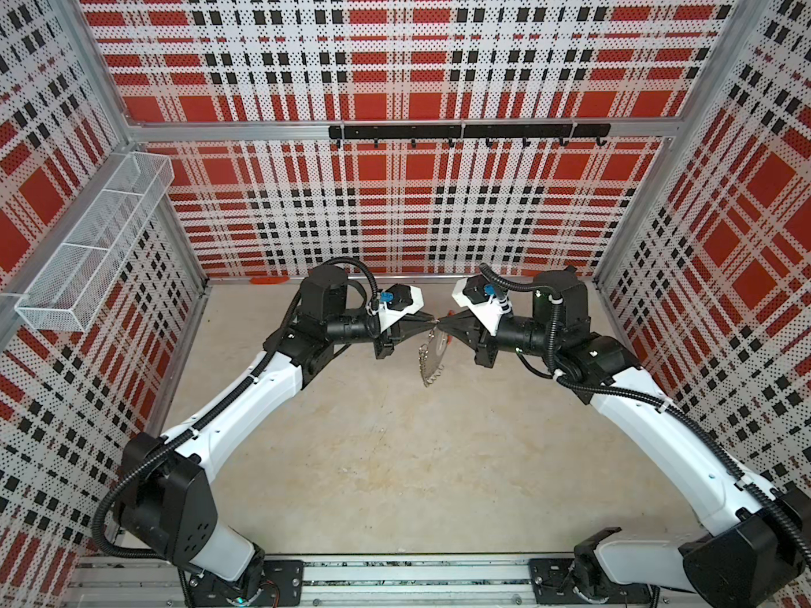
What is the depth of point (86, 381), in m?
0.81
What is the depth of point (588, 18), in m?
0.78
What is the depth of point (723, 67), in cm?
81.3
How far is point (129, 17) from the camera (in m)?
0.78
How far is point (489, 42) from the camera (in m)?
0.81
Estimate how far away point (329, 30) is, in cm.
79.4
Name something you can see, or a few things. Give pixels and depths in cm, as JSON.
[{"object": "white wire mesh basket", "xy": [73, 285], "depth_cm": 71.0}, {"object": "black hook rail", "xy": [451, 133], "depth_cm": 91.3}]
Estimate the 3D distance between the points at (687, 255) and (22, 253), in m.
1.27
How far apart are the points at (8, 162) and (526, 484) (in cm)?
106.3
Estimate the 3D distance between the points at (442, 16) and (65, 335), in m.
0.90
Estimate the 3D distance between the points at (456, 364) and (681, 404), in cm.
50.7
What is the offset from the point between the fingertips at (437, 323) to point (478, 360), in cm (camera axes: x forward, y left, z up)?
-5.1, -5.6, -5.6
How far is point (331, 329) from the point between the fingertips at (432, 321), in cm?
17.5
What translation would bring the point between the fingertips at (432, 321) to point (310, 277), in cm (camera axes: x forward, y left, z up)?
-11.3, 18.5, 6.4
